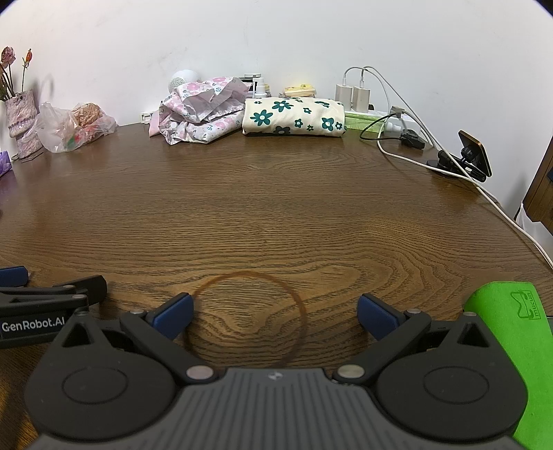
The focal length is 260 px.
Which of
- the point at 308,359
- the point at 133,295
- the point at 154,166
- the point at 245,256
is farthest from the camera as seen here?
the point at 154,166

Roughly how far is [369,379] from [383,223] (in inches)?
7.74

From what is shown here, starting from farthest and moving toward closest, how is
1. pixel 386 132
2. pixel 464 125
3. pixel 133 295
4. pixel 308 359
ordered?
pixel 464 125
pixel 386 132
pixel 133 295
pixel 308 359

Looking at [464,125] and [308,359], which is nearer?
[308,359]

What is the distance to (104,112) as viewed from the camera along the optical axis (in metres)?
0.590

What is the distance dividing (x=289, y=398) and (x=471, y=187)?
0.412 m

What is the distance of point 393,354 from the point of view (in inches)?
2.41

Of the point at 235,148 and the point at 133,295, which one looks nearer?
the point at 133,295

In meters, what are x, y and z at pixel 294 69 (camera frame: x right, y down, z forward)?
(0.038, -0.412, 0.539)

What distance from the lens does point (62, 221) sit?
0.230 meters

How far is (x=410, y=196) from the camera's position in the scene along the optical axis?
274 millimetres

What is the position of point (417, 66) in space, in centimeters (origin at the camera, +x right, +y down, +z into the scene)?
(36.1, -44.1, 49.0)

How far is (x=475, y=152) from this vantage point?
30.6cm

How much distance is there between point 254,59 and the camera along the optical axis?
526 mm

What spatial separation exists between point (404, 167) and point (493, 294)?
262mm

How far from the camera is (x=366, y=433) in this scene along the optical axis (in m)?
0.034

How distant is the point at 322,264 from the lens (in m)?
0.187

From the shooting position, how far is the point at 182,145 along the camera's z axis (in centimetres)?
40.0

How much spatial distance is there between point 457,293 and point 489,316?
0.041 metres

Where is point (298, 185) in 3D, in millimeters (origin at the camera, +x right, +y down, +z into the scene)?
(22, -56, 282)

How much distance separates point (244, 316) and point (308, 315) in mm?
39

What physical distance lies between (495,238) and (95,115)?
34.25 inches

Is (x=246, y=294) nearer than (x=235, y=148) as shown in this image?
Yes
